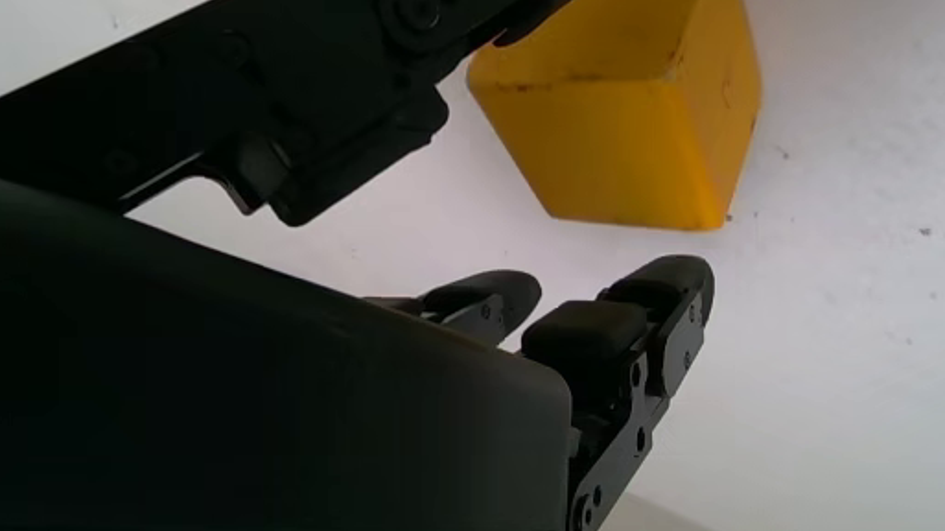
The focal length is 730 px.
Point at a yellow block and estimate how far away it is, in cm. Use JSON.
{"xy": [627, 107], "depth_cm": 14.2}
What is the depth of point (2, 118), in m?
0.066
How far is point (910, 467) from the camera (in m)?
0.328
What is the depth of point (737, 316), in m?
0.289
